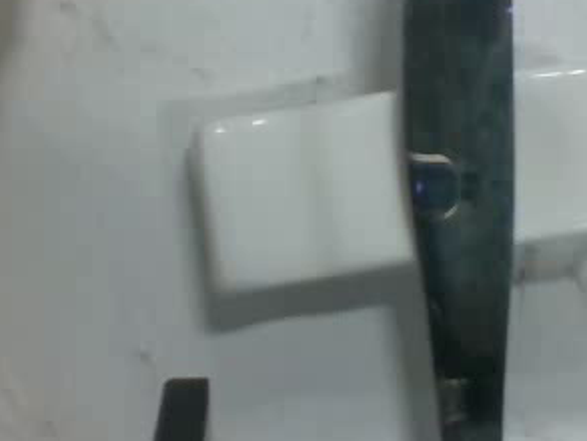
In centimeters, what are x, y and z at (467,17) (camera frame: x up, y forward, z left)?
(3.3, 19.7, -2.8)

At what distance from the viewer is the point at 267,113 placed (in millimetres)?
203

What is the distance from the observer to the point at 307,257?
19.9 cm

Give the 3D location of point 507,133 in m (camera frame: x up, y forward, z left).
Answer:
(0.014, 0.197, -0.035)

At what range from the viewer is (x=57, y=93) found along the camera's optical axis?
215 millimetres

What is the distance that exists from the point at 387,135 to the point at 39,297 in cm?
6.7

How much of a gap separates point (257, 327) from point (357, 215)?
2.8cm

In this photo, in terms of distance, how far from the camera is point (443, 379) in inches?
8.03

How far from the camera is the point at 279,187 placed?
0.20 metres

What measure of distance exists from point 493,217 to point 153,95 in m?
0.06

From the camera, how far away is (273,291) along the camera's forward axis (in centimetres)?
21.0

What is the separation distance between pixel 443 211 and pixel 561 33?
4.4 centimetres

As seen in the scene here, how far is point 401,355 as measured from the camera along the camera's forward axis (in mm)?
211

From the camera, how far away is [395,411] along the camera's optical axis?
21.0cm

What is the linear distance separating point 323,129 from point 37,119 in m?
0.05

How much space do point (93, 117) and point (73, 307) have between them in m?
0.03

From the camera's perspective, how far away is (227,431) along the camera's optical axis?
0.686ft

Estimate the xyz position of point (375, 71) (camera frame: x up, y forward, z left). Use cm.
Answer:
(2.7, 21.6, -1.5)
